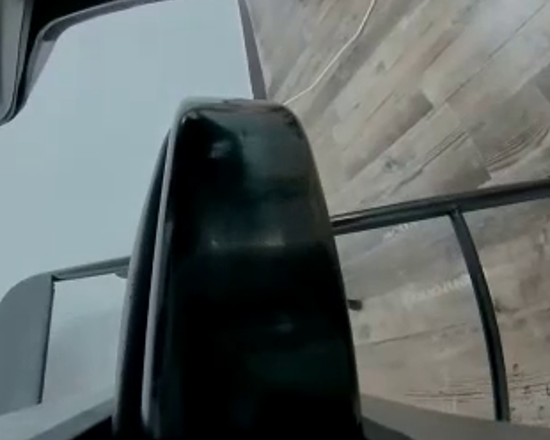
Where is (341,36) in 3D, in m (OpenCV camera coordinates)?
(0.240, -0.612, 0.835)

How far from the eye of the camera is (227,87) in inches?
50.43

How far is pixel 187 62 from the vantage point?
125.6 centimetres

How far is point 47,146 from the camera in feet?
2.31

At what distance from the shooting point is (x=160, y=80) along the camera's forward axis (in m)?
1.11

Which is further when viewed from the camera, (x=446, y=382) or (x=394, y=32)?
(x=394, y=32)

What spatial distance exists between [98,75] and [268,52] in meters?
0.91

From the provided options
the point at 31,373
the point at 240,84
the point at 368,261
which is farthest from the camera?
the point at 240,84

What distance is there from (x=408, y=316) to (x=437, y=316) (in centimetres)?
5.8

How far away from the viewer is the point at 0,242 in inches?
19.57

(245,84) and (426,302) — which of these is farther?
(245,84)

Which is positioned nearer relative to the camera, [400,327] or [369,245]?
[400,327]

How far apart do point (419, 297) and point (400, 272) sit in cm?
6.5

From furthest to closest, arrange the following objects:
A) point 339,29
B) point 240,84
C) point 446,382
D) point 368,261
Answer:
point 240,84 → point 339,29 → point 368,261 → point 446,382

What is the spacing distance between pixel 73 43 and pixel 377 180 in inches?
59.08

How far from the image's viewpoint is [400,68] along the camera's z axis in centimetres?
60.6

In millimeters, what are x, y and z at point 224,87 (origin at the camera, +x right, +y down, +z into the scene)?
(-229, -663, 1266)

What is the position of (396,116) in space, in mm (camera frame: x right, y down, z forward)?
(281, -238, 601)

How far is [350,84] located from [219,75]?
2.673 feet

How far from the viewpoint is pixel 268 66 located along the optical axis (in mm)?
1380

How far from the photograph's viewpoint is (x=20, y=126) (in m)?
0.68

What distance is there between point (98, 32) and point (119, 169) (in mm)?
989

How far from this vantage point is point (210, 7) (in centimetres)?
174.4
